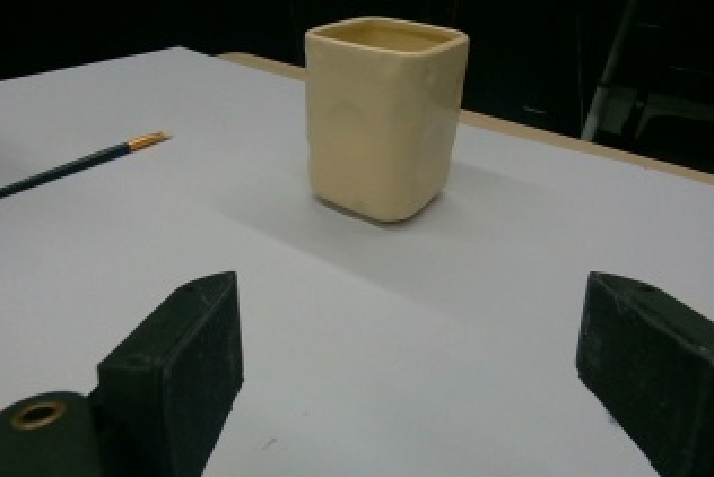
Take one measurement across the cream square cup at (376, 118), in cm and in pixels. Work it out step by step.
True size ≈ 9.5 cm
Endpoints: (309, 111), (455, 127)
Size in pixels = √((455 - 309)² + (127 - 111)²) = 147 px
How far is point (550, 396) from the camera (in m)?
0.221
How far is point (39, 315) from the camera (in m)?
0.246
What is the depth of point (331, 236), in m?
0.316
